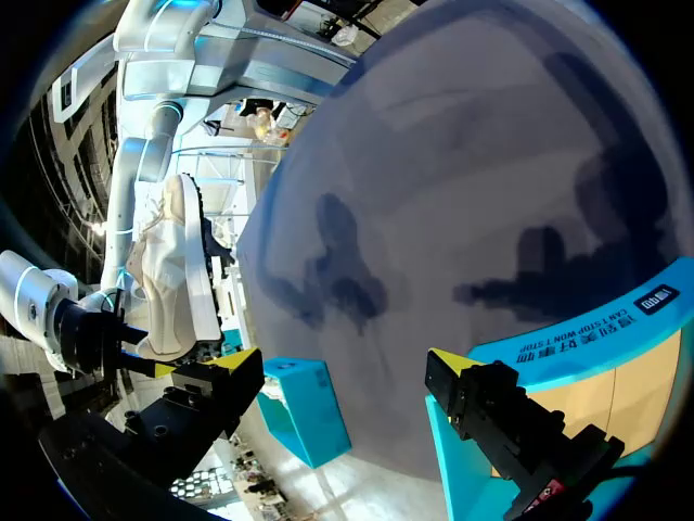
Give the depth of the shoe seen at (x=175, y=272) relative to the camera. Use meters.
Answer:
Around 0.21 meters.
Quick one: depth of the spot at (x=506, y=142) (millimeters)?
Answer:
The spot at (x=506, y=142) sits about 214 millimeters away.
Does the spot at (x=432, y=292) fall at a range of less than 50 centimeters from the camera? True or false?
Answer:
true
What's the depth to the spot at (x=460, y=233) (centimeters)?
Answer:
It's about 29 centimeters away.
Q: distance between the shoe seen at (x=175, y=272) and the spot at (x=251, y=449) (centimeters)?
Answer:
Estimated: 981 centimeters.
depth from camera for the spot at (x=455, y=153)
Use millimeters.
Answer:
The depth is 277 millimeters.
